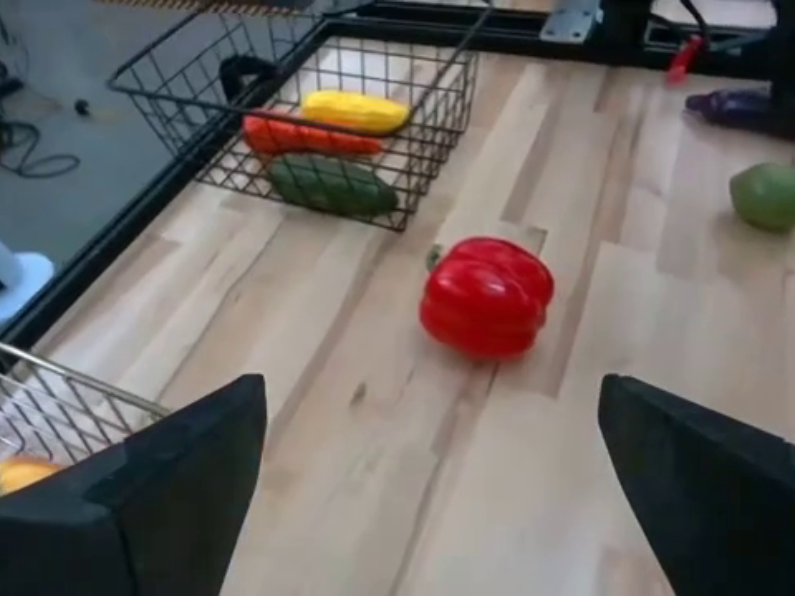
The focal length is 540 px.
Going straight to the purple eggplant from the red pepper at [491, 287], does the wrist move toward the image's left or right side?
A: left B: right
Answer: B: right
Suppose the green lime gets nudged to the right in the picture; would it end up more centred?
A: no B: yes
Answer: A: no
Reading the scene left to right like a line of text, which comes first, the red pepper at [491, 287] or the green lime?
A: the red pepper B: the green lime
Answer: A: the red pepper
Which of the purple eggplant or the red pepper at [491, 287] could the wrist camera touch with a shorter straight move?
A: the red pepper B: the purple eggplant
Answer: A: the red pepper
